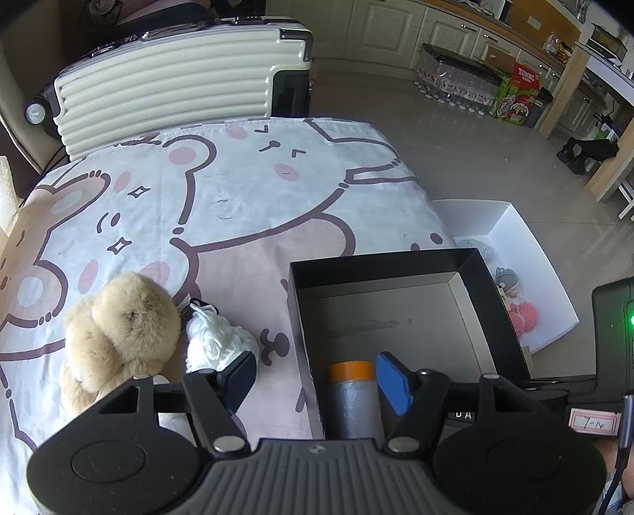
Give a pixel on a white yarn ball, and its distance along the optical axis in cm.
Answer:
[220, 340], 22.2 cm

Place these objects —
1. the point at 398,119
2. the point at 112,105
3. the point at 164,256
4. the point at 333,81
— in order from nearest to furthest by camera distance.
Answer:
the point at 164,256, the point at 112,105, the point at 398,119, the point at 333,81

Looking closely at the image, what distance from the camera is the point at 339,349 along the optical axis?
0.913 ft

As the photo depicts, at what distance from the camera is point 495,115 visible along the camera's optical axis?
1144 millimetres

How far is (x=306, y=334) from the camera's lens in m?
0.28

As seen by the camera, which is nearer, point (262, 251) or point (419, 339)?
point (419, 339)

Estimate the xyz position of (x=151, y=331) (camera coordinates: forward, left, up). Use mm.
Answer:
(208, 131, -34)

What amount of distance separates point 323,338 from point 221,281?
12.3 cm

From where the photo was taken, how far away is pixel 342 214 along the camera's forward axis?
14.63 inches

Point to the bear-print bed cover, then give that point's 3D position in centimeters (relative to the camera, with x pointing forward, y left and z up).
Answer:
(237, 206), at (35.8, 10.0, 10.5)

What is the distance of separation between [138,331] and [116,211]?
245mm

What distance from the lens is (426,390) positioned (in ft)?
0.28

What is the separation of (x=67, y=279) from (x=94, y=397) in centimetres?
19.5

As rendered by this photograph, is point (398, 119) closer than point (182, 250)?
No

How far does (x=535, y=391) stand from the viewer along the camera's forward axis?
14.5 cm

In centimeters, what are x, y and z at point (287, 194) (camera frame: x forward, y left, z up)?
(37.9, 3.9, 12.5)

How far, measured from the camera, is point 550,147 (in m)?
1.18

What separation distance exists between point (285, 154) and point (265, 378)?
13.25 inches

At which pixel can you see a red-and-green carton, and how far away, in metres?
(519,94), 1.019 metres

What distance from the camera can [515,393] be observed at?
0.07m

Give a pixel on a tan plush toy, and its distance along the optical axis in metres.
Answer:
(118, 332), 0.192 metres
